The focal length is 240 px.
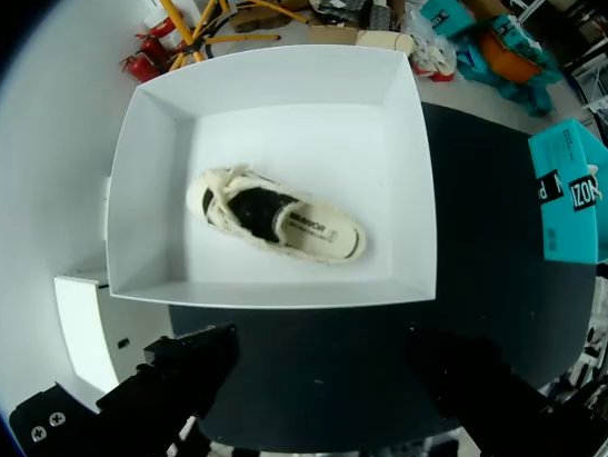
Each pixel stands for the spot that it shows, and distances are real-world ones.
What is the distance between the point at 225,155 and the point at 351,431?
21.65 inches

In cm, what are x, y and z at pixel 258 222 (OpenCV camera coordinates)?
(-5.6, -0.7, 28.4)

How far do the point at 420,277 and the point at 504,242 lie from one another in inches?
10.45

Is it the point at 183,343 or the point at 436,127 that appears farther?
the point at 436,127

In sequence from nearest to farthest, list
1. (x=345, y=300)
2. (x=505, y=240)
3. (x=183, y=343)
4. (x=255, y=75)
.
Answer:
(x=183, y=343)
(x=345, y=300)
(x=255, y=75)
(x=505, y=240)

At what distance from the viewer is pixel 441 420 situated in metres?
0.300

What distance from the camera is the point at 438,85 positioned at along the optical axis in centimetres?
111.4

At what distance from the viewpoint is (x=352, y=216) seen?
1.119 feet

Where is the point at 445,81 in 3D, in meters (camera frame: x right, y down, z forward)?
(0.889, -0.993, 1.111)

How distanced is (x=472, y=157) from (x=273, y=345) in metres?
0.479

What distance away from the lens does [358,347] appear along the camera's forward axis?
0.327m

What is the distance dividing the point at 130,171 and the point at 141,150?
4.1 cm

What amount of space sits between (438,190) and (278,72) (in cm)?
30.5

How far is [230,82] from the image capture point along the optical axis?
0.287 metres

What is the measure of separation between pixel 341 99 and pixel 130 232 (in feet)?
1.242

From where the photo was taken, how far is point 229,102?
0.339 meters

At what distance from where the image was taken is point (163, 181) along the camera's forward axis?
1.130 feet

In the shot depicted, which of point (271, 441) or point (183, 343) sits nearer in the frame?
point (183, 343)

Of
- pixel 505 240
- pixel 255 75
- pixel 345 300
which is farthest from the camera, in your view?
pixel 505 240

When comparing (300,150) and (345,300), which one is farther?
(300,150)

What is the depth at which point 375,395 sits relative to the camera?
1.043 ft

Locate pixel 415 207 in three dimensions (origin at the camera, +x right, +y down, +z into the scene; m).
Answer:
(0.125, -0.026, 0.244)

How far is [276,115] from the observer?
35.8 cm
